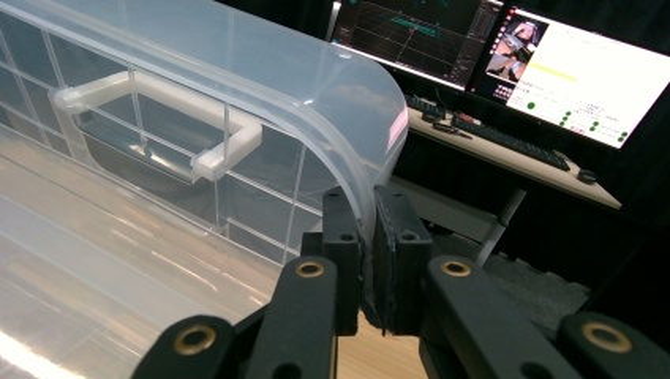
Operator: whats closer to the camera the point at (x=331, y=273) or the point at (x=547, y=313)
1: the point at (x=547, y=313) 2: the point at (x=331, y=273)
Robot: 2
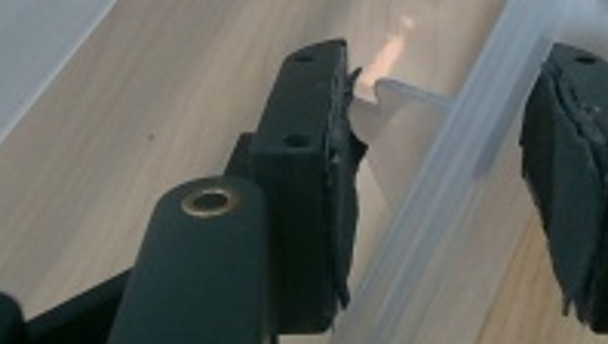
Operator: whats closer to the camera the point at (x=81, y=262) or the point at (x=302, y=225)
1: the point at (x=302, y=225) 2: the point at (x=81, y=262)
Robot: 1
